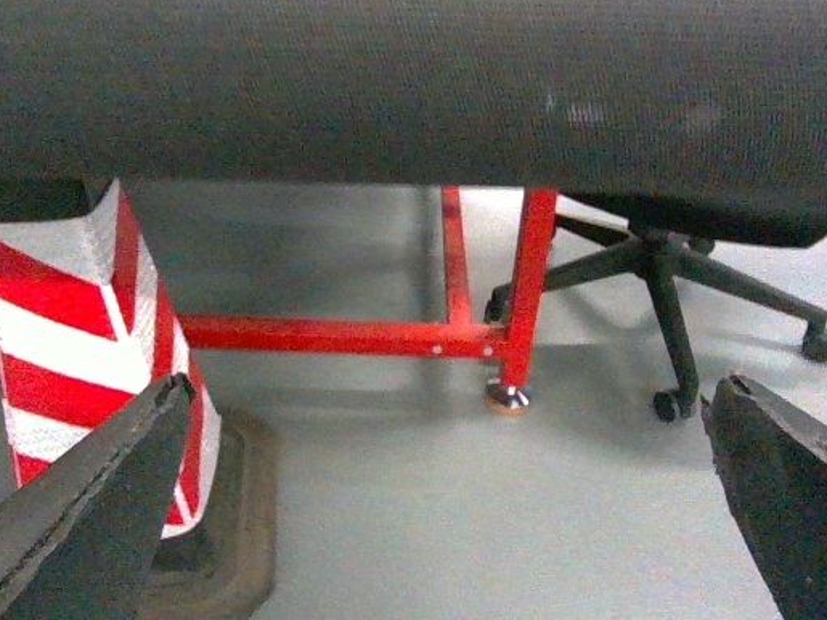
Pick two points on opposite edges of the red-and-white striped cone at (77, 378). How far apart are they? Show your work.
Actual size: about 21.3 cm
Endpoints: (4, 400), (187, 346)
Apparent size = sqrt((187 - 4)^2 + (400 - 346)^2) = 191 px
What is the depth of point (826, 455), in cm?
7.8
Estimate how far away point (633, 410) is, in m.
1.117
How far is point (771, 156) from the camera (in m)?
0.198
